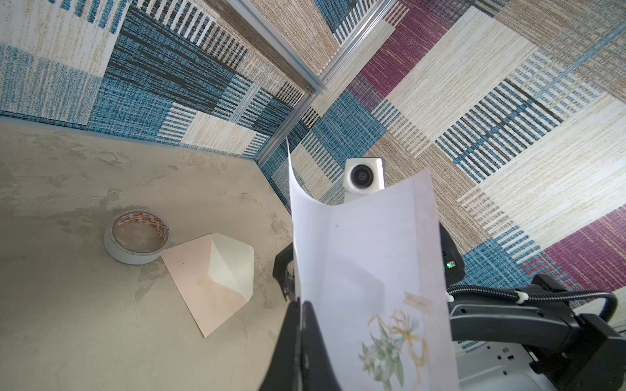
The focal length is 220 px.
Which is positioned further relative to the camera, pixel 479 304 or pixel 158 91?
pixel 158 91

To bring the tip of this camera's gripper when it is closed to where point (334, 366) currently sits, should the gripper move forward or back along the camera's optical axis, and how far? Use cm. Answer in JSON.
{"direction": "forward", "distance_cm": 2.4}

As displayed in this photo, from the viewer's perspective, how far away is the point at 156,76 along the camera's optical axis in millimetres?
490

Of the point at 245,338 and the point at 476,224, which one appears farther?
the point at 476,224

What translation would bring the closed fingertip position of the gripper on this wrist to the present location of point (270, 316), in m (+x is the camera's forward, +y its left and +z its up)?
(0.380, 0.064, -0.207)

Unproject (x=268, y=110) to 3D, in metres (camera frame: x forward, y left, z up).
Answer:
(0.792, 0.117, 0.265)

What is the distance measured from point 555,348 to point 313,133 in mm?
749

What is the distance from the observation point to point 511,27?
570 millimetres

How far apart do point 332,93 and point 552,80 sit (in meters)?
0.579

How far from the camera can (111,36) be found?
1.300 ft

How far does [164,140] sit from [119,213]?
0.309 m

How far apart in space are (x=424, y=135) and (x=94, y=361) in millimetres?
821

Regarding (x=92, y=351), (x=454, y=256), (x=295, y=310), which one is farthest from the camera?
(x=92, y=351)

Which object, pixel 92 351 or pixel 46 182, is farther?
pixel 46 182

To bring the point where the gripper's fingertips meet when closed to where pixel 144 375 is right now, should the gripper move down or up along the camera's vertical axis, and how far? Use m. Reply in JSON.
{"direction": "down", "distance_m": 0.175}

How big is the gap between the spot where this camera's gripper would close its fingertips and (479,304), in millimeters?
326

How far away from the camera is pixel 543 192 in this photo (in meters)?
0.544

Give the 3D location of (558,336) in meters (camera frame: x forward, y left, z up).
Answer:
(0.273, -0.322, -0.172)

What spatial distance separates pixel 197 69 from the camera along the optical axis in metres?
0.535

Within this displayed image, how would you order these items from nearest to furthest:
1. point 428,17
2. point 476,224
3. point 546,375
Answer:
1. point 546,375
2. point 476,224
3. point 428,17

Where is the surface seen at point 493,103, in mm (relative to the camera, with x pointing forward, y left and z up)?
(588, -520, 214)

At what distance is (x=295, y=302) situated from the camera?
89 mm

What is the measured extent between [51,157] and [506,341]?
73.6cm

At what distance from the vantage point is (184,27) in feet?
1.495

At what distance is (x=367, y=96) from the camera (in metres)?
0.752

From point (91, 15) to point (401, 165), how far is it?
775mm

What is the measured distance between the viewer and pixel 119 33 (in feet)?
1.311
